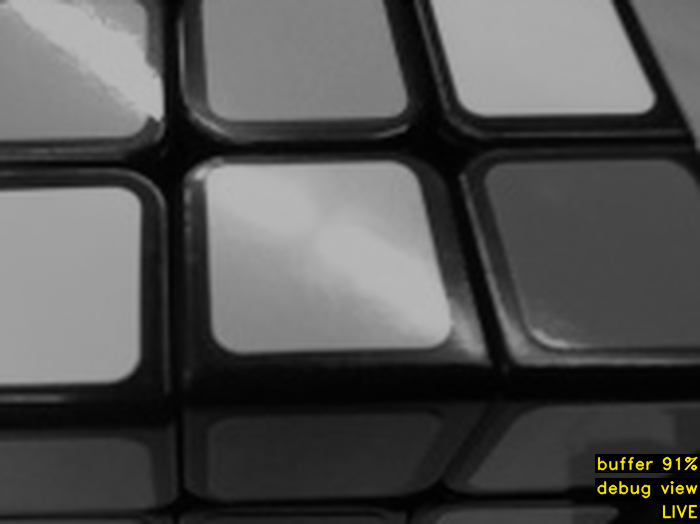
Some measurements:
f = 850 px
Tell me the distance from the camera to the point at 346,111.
approx. 66 mm
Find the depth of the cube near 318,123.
approx. 65 mm
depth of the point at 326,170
approx. 63 mm
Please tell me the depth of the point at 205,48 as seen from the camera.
approx. 67 mm
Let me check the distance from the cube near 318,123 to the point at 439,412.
approx. 23 mm
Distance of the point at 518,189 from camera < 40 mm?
no
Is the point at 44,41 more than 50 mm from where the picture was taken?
yes
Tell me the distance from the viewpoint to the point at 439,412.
approx. 57 mm
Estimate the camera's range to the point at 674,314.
approx. 60 mm
